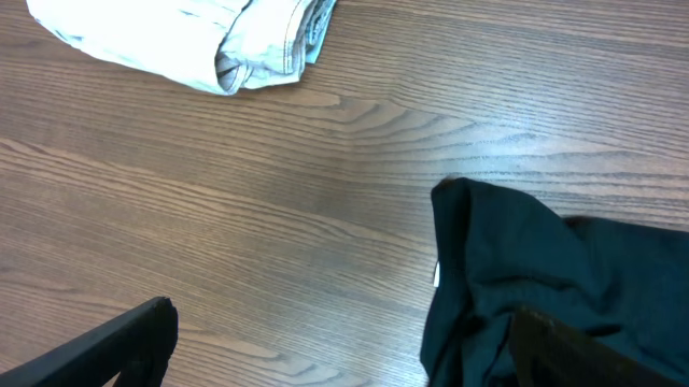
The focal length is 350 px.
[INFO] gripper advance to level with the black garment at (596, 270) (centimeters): 16.6
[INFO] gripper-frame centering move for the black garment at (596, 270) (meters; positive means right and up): [0.213, -0.115]
